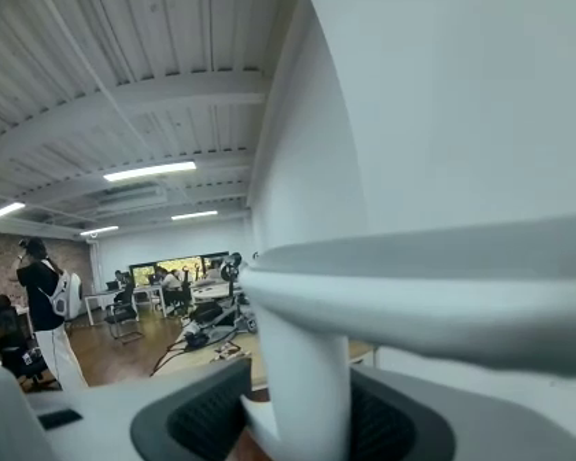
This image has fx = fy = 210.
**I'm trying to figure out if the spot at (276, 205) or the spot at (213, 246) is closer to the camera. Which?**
the spot at (276, 205)

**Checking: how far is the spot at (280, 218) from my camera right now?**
7.8 ft

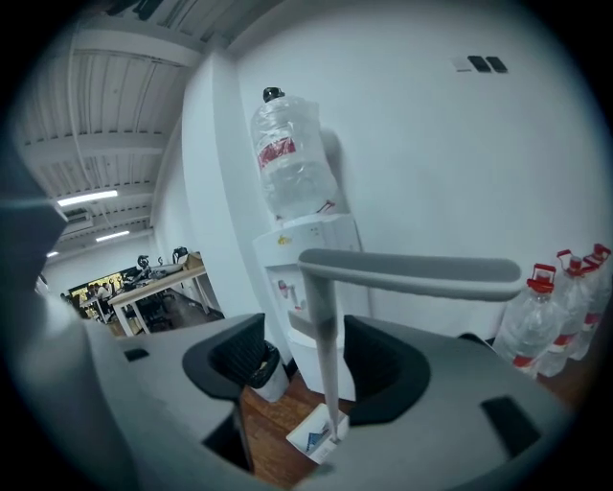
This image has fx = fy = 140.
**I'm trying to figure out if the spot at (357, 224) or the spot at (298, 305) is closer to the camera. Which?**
the spot at (298, 305)

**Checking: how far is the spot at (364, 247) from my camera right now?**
1.9 ft

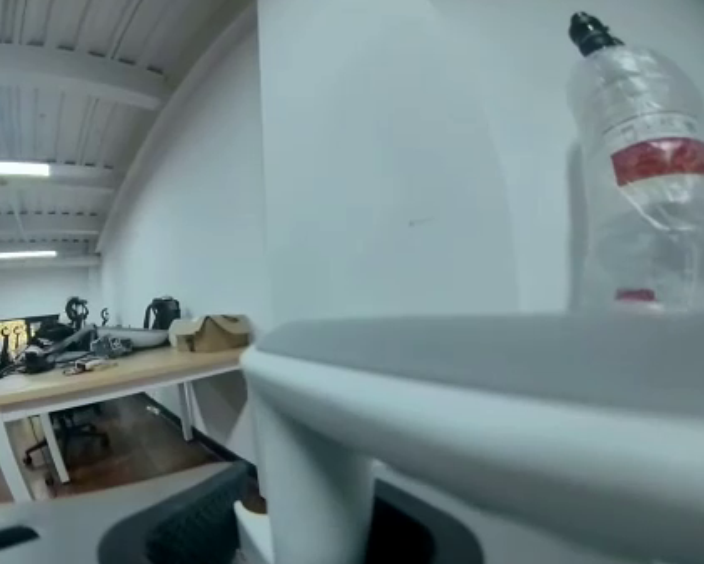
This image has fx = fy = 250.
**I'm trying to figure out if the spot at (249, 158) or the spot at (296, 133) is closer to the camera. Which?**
the spot at (296, 133)

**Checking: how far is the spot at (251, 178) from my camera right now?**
3.5 ft

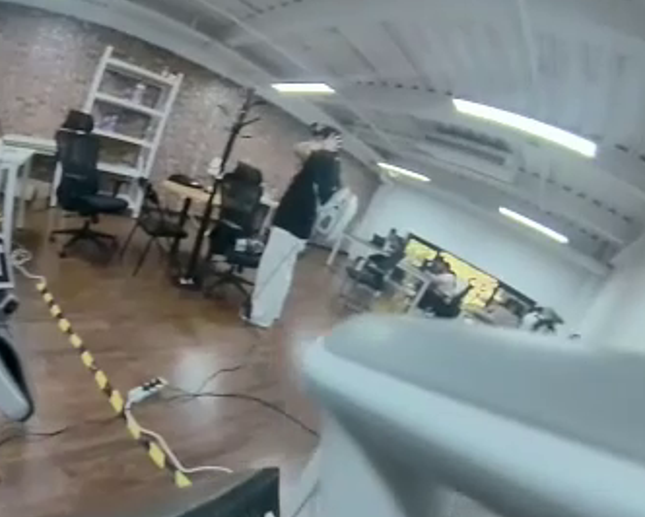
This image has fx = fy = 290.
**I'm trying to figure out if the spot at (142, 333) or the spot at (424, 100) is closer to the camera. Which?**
the spot at (142, 333)

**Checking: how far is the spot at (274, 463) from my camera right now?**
3.7 ft

